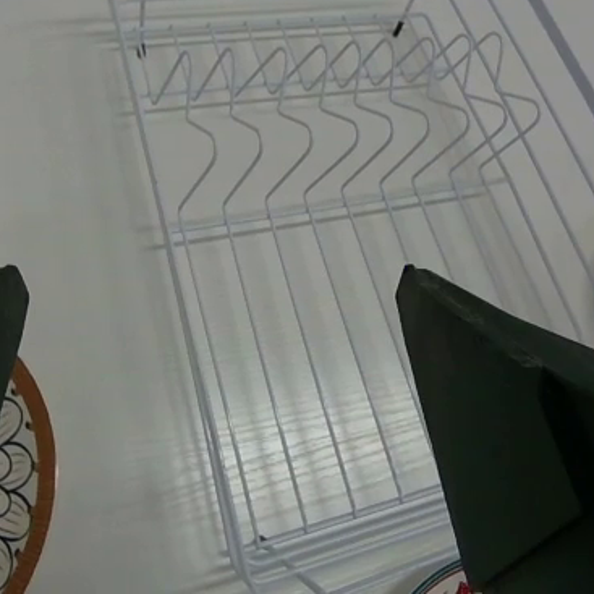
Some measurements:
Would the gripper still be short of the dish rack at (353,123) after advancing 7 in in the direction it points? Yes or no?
Yes

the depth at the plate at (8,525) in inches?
13

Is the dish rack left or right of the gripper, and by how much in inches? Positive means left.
-4

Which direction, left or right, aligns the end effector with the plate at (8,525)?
left

